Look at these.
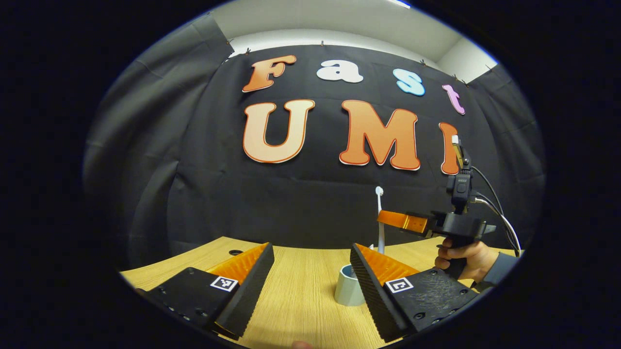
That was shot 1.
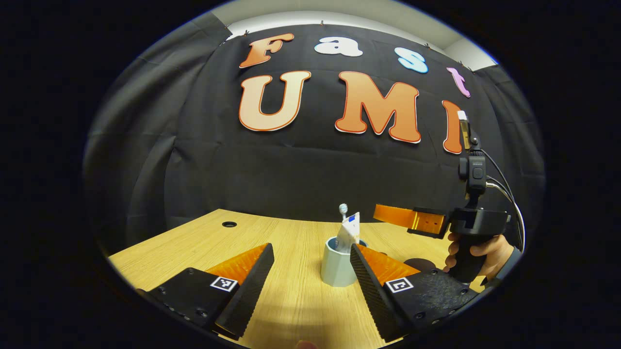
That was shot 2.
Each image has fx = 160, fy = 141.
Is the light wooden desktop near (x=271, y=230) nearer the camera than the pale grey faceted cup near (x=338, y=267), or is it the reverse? I'd say the pale grey faceted cup.
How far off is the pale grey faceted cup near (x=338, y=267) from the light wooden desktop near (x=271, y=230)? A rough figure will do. Roughly 33 centimetres.
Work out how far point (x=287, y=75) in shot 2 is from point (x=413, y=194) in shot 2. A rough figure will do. Roughly 84 centimetres in a straight line.
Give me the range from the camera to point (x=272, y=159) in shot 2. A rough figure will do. Its depth is about 60 centimetres.
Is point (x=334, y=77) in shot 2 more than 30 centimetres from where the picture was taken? Yes.
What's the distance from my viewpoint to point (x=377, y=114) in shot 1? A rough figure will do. Its depth is about 62 centimetres.
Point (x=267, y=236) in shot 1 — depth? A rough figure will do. Its depth is about 59 centimetres.
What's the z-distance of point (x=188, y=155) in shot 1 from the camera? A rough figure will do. The depth is 58 centimetres.
